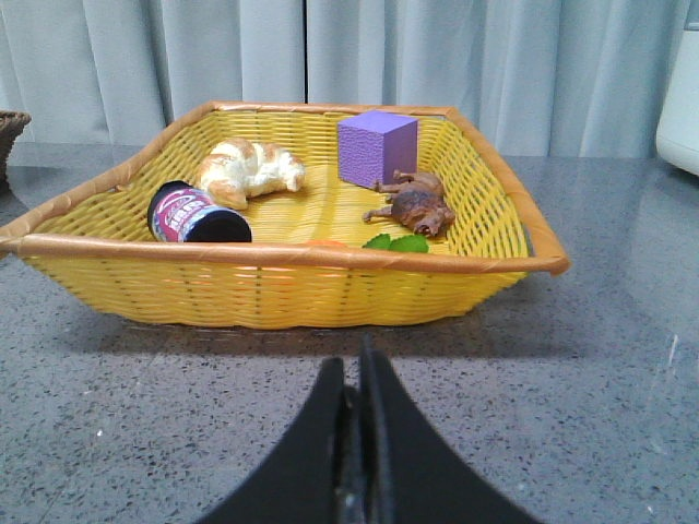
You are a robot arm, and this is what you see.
Query: How far back from the lens is the croissant located at column 250, row 166? (in centimeters)
Result: 49.5
Query: The yellow basket located at column 262, row 280 vs the small dark can located at column 198, row 215: is the first one farther from the camera?
Result: no
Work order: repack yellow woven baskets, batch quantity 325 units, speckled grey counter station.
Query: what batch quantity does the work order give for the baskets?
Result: The batch quantity is 325 units.
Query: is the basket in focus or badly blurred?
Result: reasonably in focus
Query: Of pixel column 495, row 191 and the purple block located at column 377, row 146, which has the smaller depth?
Result: pixel column 495, row 191
Query: dist the small dark can located at column 198, row 215 to the croissant located at column 250, row 166? (in centimeters)
Result: 16.5
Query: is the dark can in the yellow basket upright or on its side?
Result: The can is lying on its side.
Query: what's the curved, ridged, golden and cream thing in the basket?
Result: a croissant
